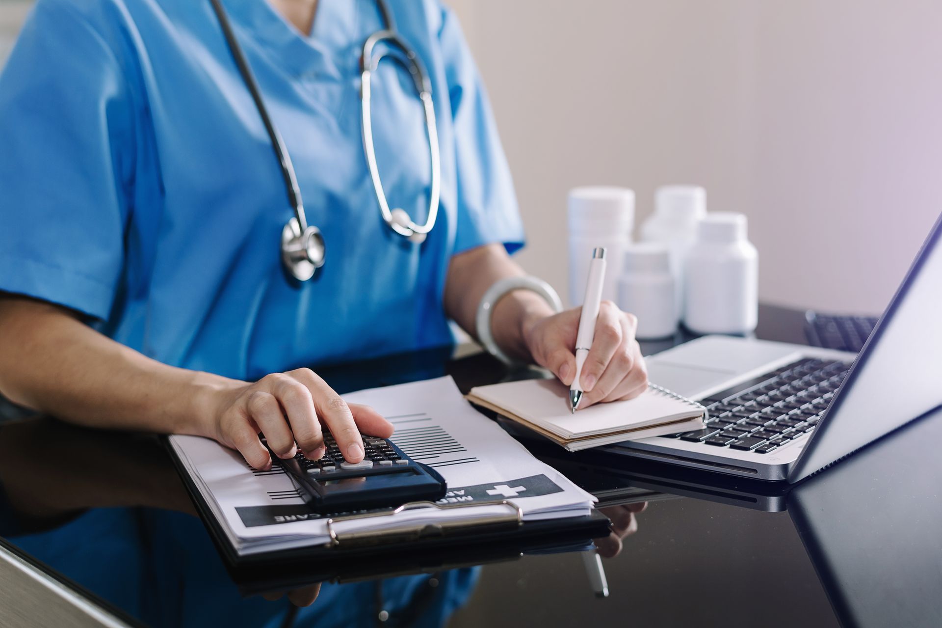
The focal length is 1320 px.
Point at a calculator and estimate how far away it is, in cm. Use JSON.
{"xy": [362, 478], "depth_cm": 75.2}
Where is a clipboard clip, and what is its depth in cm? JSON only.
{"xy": [423, 526], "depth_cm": 71.9}
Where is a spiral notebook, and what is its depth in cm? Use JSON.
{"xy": [591, 419], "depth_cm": 87.9}
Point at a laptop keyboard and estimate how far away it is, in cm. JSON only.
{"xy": [771, 407], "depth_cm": 93.3}
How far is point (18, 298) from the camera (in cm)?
99.8
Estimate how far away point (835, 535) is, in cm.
74.1
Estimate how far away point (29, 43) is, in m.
1.015
